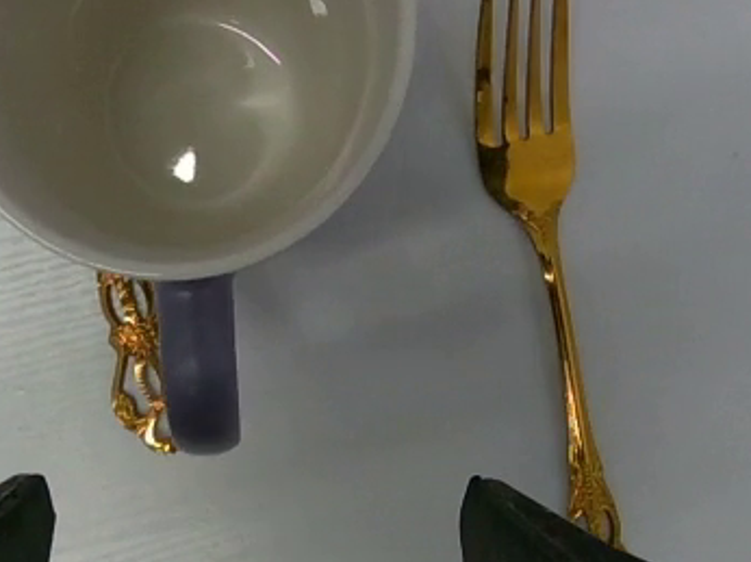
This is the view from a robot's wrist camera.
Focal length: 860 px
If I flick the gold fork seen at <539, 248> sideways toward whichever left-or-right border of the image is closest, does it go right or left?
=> Right.
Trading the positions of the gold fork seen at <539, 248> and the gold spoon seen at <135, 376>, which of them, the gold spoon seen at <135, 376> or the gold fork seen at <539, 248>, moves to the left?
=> The gold fork.
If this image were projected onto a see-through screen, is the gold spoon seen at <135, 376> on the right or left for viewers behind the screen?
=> Right.
